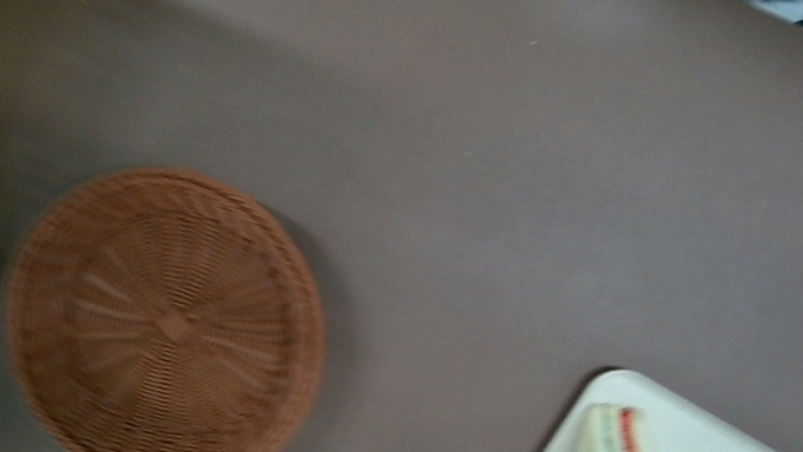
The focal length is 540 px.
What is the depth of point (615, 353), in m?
0.515
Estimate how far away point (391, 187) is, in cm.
50.5
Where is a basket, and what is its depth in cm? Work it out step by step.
Pixel: (174, 329)
Opposite edges: (6, 329), (322, 329)
Apparent size = 322 − 6 = 316 px
Physical size ≈ 29.1 cm
Depth = focal length × physical size ÷ apparent size = 540 × 29.1 ÷ 316 = 49.7 cm
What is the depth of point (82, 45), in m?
0.503
